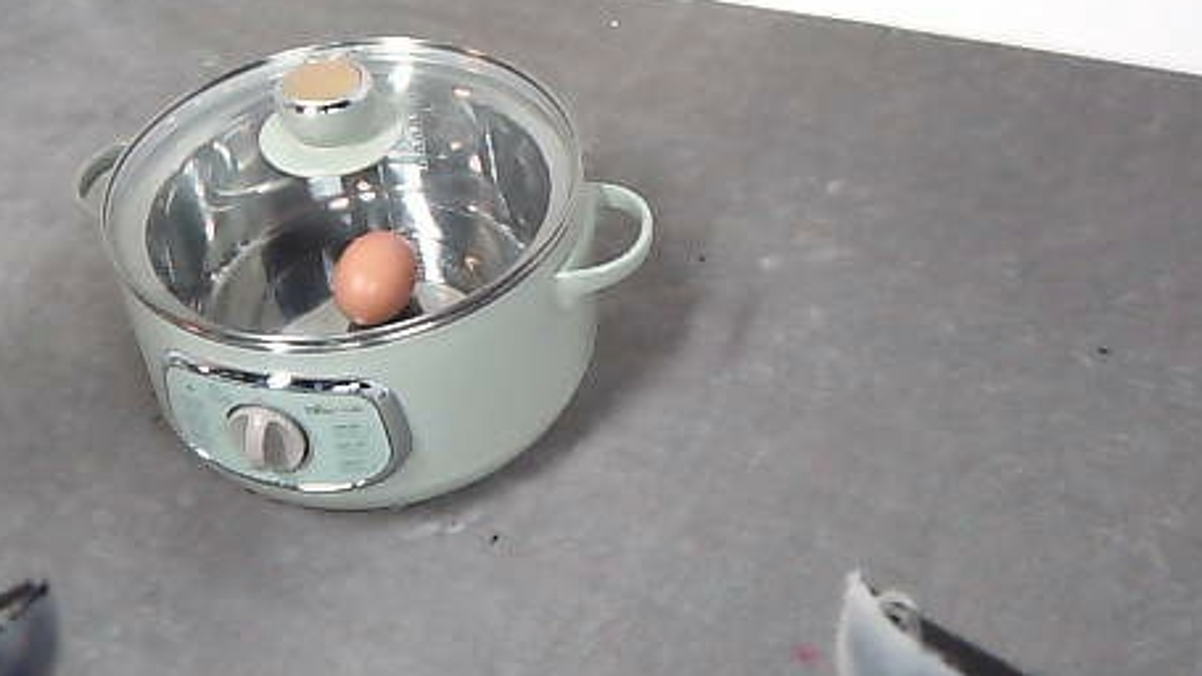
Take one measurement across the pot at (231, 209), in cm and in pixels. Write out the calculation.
Actual span: about 23.5 cm
Edge pixels: (144, 356), (598, 182)
Span in pixels = sqrt((598 - 144)^2 + (356 - 182)^2) = 486 px
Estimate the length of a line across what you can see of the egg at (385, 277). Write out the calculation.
Actual span: about 4.4 cm
Edge pixels: (334, 277), (416, 277)
Span in pixels = 416 - 334 = 82 px
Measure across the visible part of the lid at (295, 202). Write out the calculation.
Actual span: about 23.7 cm
Edge pixels: (106, 234), (577, 155)
Span in pixels = sqrt((577 - 106)^2 + (234 - 155)^2) = 478 px
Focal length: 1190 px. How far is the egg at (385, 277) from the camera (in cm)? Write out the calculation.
Depth = focal length * actual span / span in pixels = 1190 * 4.4 / 82 = 63.9 cm
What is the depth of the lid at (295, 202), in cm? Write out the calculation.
Depth = focal length * actual span / span in pixels = 1190 * 23.7 / 478 = 59.0 cm
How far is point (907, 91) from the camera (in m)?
0.816
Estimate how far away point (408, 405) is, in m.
0.540
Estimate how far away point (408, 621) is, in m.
0.572
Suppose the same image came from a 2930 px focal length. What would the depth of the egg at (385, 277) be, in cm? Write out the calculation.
Depth = focal length * actual span / span in pixels = 2930 * 4.4 / 82 = 157.2 cm
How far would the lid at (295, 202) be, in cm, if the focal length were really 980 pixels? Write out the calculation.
Depth = focal length * actual span / span in pixels = 980 * 23.7 / 478 = 48.6 cm
